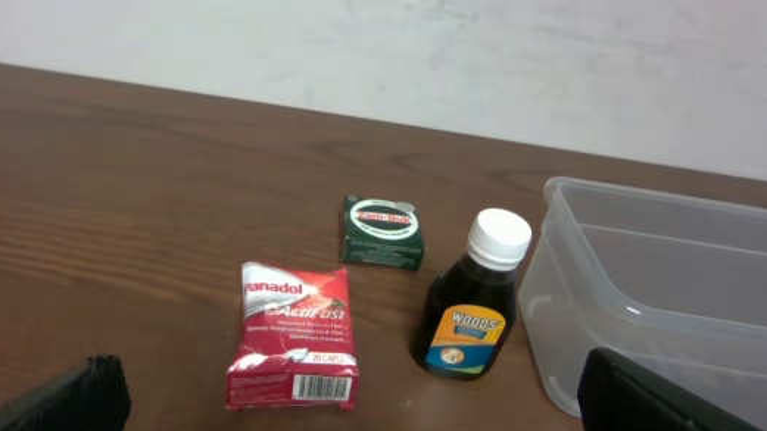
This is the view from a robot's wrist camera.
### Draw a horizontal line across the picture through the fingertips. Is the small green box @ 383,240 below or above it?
The small green box @ 383,240 appears above the fingertips in the picture.

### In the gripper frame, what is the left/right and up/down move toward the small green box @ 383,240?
It's 3.1 centimetres right and 11.3 centimetres down in the gripper's frame.

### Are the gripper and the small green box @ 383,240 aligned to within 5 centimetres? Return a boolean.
false

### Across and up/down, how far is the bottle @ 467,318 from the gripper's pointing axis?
The in-plane displacement from the gripper axis to the bottle @ 467,318 amounts to 7.0 centimetres right and 10.1 centimetres down.

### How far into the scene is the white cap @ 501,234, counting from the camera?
Roughly 24.0 centimetres.

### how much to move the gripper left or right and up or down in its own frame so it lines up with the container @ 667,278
In the gripper frame, pointing the fingers straight at the container @ 667,278 calls for a shift of 24.8 centimetres right and 13.7 centimetres down.

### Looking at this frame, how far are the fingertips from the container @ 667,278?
The gap is 36.6 centimetres.

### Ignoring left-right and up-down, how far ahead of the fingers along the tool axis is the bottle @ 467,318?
The bottle @ 467,318: 14.1 centimetres.

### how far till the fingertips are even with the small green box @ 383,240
24.8 centimetres forward.

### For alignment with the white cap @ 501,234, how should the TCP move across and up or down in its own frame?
The alignment correction needed for the white cap @ 501,234 in the end effector's frame is 8.0 centimetres right and 4.6 centimetres down.

